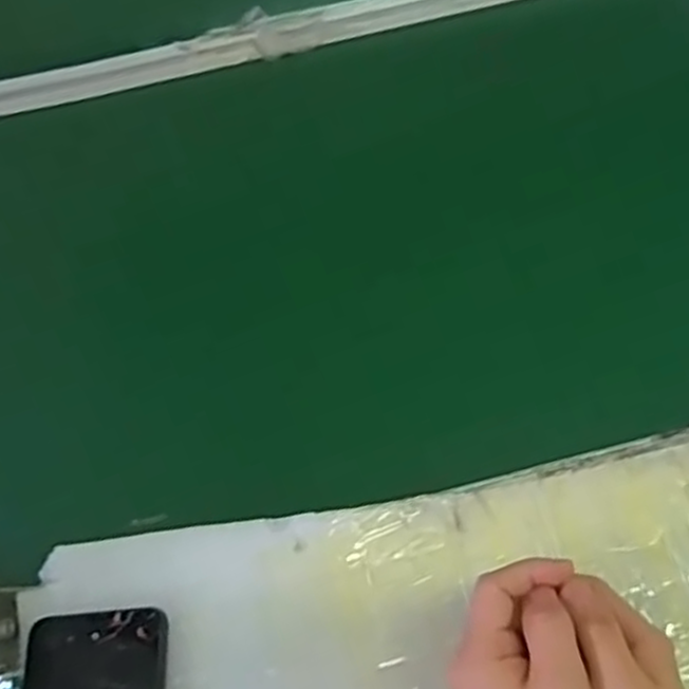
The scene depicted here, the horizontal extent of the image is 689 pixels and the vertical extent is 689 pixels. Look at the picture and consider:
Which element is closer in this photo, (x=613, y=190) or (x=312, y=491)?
(x=613, y=190)

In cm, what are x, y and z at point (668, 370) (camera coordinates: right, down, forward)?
(31.6, 2.6, 74.7)

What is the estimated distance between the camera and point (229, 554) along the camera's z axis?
477 mm

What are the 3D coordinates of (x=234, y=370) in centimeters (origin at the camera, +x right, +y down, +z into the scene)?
(-10.7, 2.7, 82.2)

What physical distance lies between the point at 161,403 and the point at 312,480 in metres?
0.167

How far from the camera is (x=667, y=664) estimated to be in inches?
14.17

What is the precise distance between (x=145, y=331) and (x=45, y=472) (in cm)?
15.5

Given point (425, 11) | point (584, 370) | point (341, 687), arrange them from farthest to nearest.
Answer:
point (584, 370)
point (425, 11)
point (341, 687)

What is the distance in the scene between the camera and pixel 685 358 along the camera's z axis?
0.736m

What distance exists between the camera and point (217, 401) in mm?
813

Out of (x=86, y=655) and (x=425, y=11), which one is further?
(x=425, y=11)

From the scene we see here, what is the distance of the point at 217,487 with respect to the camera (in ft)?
2.630

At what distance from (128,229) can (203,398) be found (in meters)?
0.174

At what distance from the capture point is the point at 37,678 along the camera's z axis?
46.1 cm

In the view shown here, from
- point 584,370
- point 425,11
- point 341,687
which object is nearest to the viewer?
point 341,687

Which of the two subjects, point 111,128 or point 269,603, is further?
point 111,128

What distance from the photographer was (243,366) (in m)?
0.826

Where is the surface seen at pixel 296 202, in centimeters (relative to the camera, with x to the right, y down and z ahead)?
(-4.6, -14.5, 84.1)

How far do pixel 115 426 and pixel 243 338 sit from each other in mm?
148

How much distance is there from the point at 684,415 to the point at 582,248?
0.630 feet

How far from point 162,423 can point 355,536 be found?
0.367 meters

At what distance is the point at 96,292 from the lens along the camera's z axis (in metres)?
0.771

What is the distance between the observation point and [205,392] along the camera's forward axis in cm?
80.9
